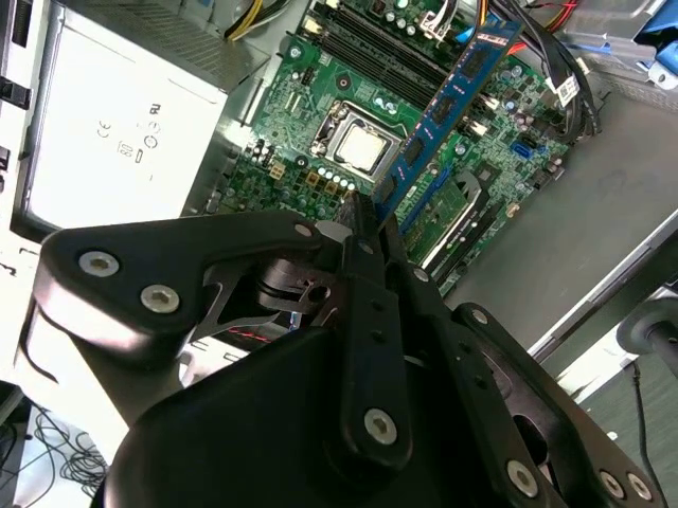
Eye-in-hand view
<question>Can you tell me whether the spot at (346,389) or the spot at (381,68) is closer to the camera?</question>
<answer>the spot at (346,389)</answer>
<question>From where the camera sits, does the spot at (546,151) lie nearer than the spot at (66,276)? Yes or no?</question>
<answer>no</answer>
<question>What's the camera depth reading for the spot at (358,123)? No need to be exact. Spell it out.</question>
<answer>thirty-four centimetres</answer>
